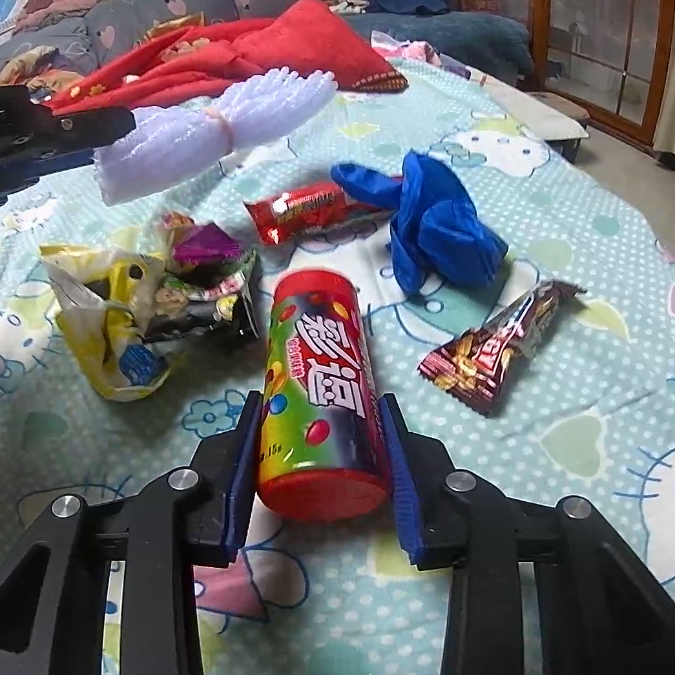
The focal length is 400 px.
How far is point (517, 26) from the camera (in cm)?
152.3
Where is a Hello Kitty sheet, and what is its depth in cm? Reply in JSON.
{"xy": [584, 432], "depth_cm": 11.9}
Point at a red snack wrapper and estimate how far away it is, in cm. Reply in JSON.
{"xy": [300, 209], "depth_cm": 19.9}
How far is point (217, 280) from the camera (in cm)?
17.6
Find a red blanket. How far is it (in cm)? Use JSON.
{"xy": [261, 51], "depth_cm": 40.5}
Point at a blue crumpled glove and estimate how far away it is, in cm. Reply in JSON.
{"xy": [435, 225], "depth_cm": 16.2}
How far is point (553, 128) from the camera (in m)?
0.631
